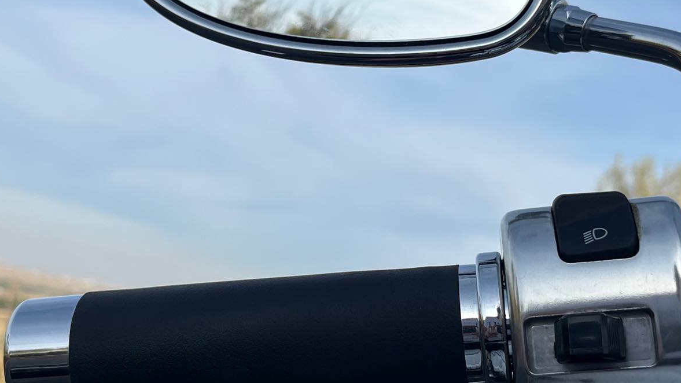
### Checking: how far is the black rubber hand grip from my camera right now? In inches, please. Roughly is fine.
12

